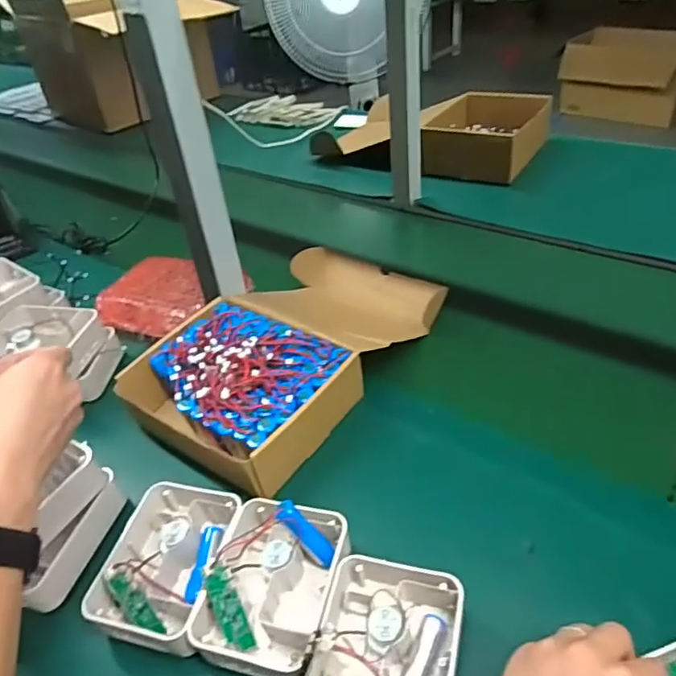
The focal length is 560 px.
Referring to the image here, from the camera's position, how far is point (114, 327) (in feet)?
2.474

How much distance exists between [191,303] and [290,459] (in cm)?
28.6

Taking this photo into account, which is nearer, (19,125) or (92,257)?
(92,257)

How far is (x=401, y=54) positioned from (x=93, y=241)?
593 mm

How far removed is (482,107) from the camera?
1.171m

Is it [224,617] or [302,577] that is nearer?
[224,617]

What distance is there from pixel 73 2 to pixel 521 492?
1.448m

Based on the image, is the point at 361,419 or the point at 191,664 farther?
the point at 361,419

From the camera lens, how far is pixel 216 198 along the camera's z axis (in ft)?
2.088

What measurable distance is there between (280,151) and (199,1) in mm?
587

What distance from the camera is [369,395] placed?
2.087 feet

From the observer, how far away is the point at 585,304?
949mm

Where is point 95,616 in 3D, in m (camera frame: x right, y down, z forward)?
(-0.193, 0.222, 0.447)

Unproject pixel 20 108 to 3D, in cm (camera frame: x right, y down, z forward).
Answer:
(-99.3, -71.9, 175.4)

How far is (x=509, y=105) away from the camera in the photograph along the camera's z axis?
113.8 cm

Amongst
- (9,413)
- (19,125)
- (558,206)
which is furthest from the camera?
(19,125)

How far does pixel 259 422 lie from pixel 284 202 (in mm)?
1049

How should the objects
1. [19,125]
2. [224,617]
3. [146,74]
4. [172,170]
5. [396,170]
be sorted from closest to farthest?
[224,617], [146,74], [172,170], [396,170], [19,125]

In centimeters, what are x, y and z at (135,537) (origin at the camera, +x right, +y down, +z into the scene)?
(-18.4, 18.1, 50.9)

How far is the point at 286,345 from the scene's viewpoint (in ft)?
2.004

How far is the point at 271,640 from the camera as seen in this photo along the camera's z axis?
17.34 inches

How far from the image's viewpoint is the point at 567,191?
1.310m

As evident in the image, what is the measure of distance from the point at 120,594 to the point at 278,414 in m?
0.200
